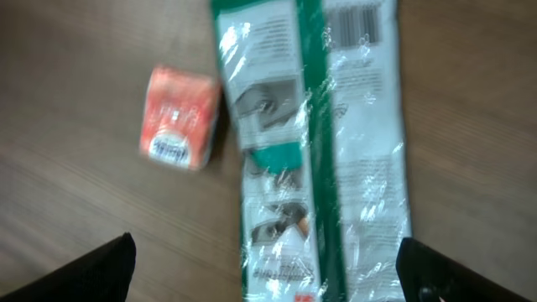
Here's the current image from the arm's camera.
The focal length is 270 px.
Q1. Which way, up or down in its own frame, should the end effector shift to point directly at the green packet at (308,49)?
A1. up

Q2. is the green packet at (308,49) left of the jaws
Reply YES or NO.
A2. NO

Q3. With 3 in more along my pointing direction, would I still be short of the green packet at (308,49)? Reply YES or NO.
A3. YES

